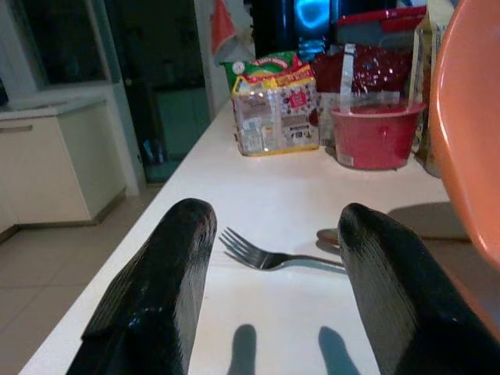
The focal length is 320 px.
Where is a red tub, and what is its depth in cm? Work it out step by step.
Pixel: (373, 134)
Endpoints: (336, 141), (414, 133)
Apparent size = √((414 - 336)² + (141 - 133)²) = 78 px
True size ≈ 10.6 cm
Distance = focal length · true size / apparent size = 320 · 10.6 / 78 = 43.5 cm
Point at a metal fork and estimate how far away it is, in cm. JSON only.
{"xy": [244, 251], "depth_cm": 28.0}
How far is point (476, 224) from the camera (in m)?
0.145
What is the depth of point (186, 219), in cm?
8.3
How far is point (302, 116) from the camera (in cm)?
53.8
